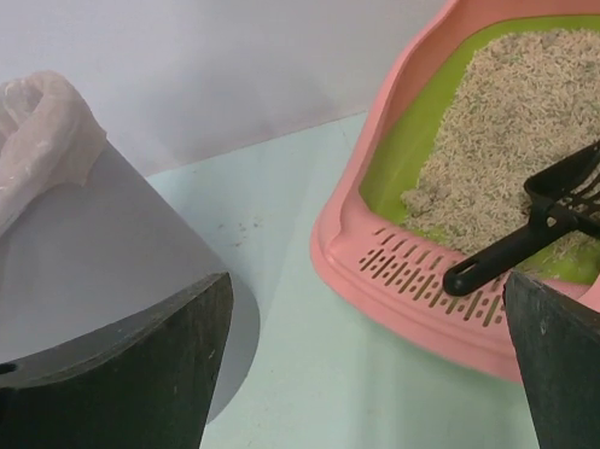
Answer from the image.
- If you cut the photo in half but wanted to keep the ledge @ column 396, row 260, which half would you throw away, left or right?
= left
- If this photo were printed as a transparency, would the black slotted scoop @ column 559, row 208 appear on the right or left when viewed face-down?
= left
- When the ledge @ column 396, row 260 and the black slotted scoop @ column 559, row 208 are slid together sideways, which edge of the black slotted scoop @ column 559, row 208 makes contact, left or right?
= left
